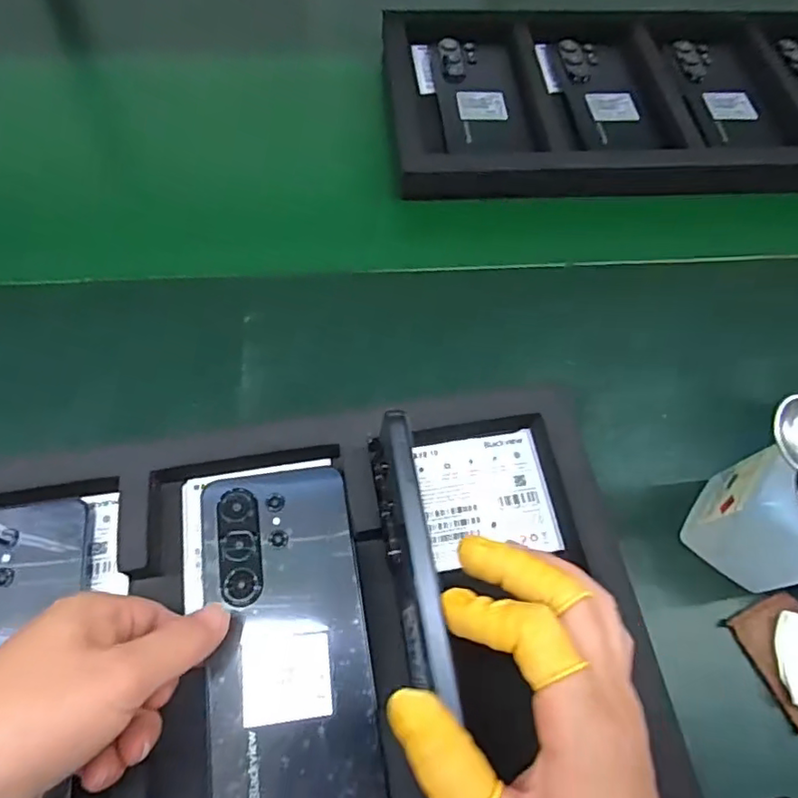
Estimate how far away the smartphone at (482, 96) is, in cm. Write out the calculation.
Edges: (481, 43), (481, 153)
Physical size parallel to the image plane ≈ 9.8 cm
Size in pixels = 153 - 43 = 110 px
Focal length ≈ 570 px
Depth = focal length · physical size / size in pixels = 570 · 9.8 / 110 = 50.8 cm
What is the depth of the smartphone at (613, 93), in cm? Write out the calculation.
Edges: (572, 38), (616, 149)
Physical size parallel to the image plane ≈ 10.8 cm
Size in pixels = √((616 - 572)² + (149 - 38)²) = 119 px
Depth = focal length · physical size / size in pixels = 570 · 10.8 / 119 = 51.7 cm
